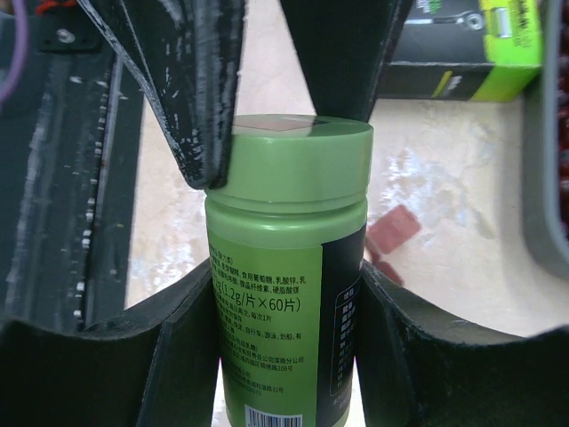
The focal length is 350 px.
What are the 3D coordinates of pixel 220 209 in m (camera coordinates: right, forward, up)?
(-0.019, 0.091, 0.002)

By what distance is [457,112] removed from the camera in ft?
1.150

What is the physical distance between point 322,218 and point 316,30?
0.055m

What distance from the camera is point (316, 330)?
9.9 cm

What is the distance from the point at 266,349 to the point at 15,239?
336mm

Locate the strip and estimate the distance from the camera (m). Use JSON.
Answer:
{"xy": [393, 231], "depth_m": 0.295}

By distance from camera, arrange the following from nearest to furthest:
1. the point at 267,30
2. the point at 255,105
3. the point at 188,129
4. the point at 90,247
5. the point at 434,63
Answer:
1. the point at 188,129
2. the point at 434,63
3. the point at 90,247
4. the point at 255,105
5. the point at 267,30

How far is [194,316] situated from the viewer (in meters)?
0.092

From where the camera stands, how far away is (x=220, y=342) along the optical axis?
0.383ft

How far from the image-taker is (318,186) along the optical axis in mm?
83

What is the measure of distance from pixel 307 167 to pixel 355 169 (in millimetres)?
15

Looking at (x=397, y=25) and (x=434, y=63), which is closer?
(x=397, y=25)

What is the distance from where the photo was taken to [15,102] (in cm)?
36.1

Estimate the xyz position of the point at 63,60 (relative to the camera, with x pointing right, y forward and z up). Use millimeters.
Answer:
(-248, 376, 173)

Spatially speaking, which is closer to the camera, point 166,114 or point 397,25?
point 166,114

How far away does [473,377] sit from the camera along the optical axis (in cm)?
5.1

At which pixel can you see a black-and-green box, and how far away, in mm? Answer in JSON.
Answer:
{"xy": [462, 53], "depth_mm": 307}

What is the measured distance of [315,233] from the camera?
0.087 meters

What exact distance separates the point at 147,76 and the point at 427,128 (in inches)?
12.79
